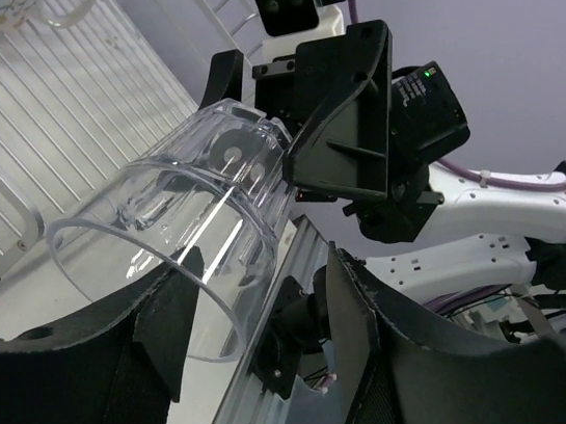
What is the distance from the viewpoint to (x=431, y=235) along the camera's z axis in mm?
383

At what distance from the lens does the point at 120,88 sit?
22.76 inches

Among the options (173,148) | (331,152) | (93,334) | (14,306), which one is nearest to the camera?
(93,334)

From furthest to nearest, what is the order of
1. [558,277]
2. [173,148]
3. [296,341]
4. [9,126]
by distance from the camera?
[296,341]
[558,277]
[9,126]
[173,148]

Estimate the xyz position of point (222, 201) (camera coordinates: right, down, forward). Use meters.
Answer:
(-0.022, -0.004, 0.149)

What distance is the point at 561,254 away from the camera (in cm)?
42.7

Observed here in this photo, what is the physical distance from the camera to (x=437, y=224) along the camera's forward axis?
1.234 feet

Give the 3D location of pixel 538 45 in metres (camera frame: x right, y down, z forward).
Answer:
(0.391, -0.255, 0.612)

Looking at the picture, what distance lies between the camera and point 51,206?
400 millimetres

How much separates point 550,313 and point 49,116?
0.704 m

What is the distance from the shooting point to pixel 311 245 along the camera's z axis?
80.0 cm

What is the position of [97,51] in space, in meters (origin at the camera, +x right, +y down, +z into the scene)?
(-0.269, -0.232, 0.578)

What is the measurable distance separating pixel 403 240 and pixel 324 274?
184mm

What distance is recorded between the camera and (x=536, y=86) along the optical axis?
0.637 meters

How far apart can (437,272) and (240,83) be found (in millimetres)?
343

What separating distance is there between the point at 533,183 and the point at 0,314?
19.60 inches

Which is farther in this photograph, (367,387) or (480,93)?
(480,93)

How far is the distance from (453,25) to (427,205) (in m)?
0.419

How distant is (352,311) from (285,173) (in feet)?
0.298

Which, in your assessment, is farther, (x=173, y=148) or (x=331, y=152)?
(x=331, y=152)

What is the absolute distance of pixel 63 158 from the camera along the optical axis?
43.9 cm

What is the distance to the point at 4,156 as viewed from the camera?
386mm

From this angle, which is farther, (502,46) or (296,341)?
(502,46)
